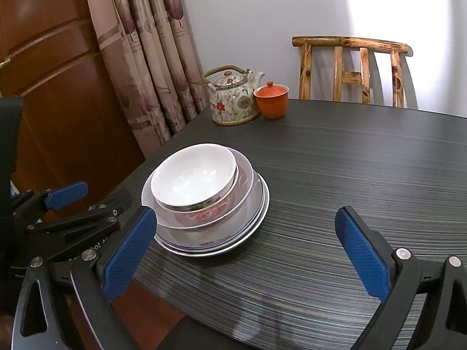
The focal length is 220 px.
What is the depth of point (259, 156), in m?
0.427
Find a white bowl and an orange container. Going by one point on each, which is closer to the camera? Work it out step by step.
White bowl: pixel (192, 179), depth ≈ 27.4 cm
Orange container: pixel (270, 96), depth ≈ 49.7 cm
Depths: 27.4 < 49.7
Answer: white bowl
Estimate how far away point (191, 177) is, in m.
0.276
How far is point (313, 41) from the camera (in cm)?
65.0
